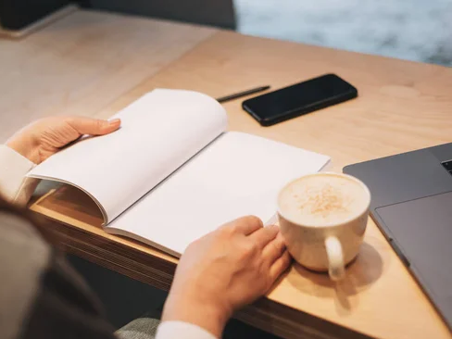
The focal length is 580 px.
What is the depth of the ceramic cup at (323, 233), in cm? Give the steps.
Edges: (333, 172), (333, 280)
Physical span across the line of sight: about 12.0 cm
Span in the image = 280 - 172 = 108 px
Depth = focal length * physical span / span in the image = 580 * 12.0 / 108 = 64.4 cm
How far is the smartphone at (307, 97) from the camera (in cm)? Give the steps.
Edges: (250, 115), (350, 83)
Physical span across the line of sight: about 18.4 cm
Span in the image = sqrt((350 - 250)^2 + (115 - 83)^2) = 105 px
Depth = focal length * physical span / span in the image = 580 * 18.4 / 105 = 101.6 cm
